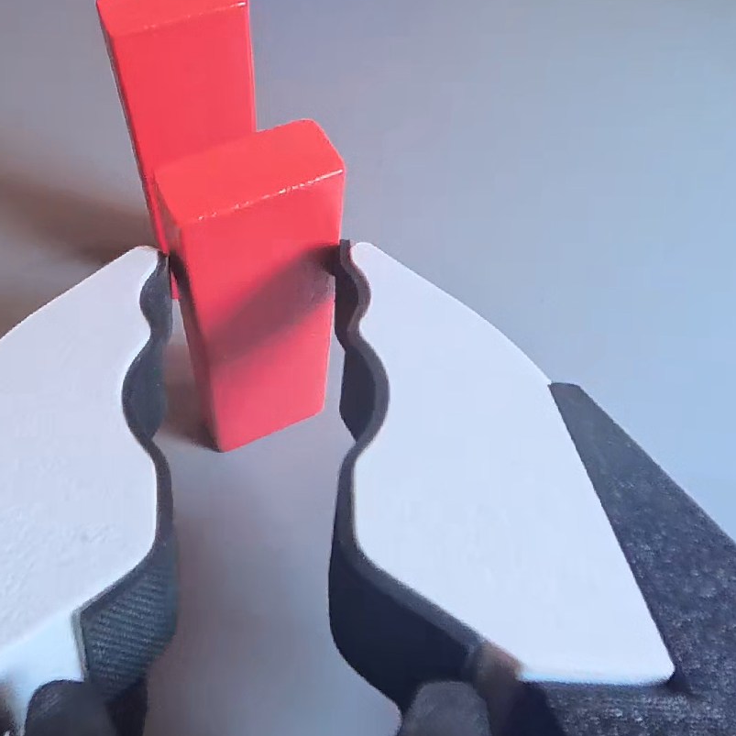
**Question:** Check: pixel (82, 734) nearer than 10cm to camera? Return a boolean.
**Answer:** true

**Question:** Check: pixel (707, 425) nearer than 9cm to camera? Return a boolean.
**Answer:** false

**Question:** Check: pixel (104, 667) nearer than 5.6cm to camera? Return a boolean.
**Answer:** false

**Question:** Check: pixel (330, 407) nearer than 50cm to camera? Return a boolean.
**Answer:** true

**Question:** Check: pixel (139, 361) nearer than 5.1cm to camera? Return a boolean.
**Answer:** false

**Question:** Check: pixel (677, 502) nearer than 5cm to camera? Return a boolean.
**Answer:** false

